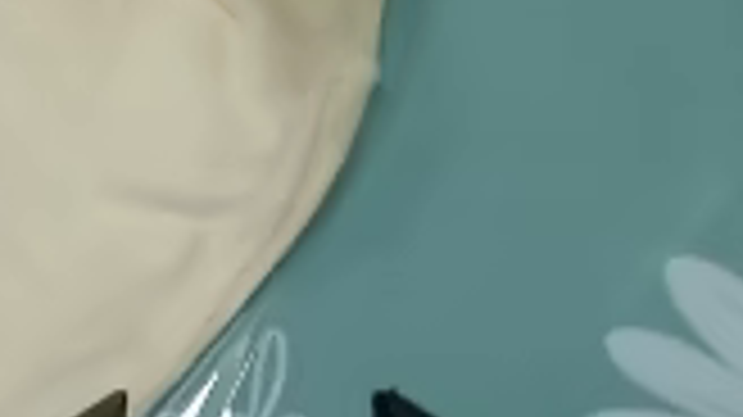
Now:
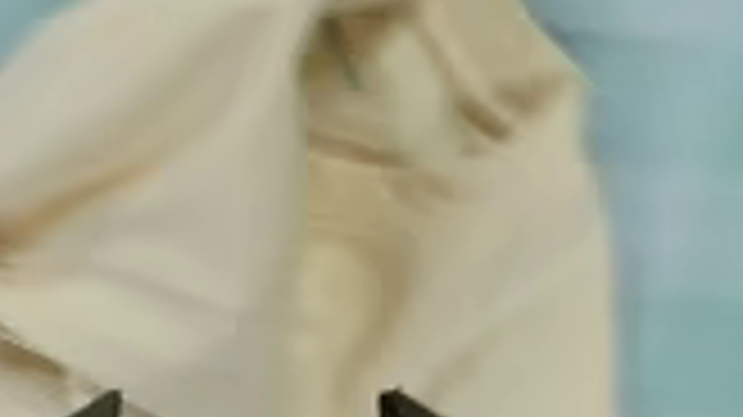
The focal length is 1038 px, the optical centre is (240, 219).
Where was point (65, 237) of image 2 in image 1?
out of view
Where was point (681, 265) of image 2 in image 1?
out of view
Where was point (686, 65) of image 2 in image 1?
out of view
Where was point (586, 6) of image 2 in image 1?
out of view
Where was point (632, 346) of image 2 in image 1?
out of view
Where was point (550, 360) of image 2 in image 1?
out of view
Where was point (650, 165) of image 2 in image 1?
out of view
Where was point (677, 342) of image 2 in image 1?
out of view
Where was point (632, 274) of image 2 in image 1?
out of view
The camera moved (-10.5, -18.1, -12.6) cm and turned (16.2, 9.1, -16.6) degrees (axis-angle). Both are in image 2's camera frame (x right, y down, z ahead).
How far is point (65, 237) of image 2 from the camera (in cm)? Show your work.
In image 1: out of view, so can't triangulate
Depth by eye ~ 36.2 cm
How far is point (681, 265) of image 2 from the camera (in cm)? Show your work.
In image 1: out of view, so can't triangulate
Depth by eye ~ 31.1 cm
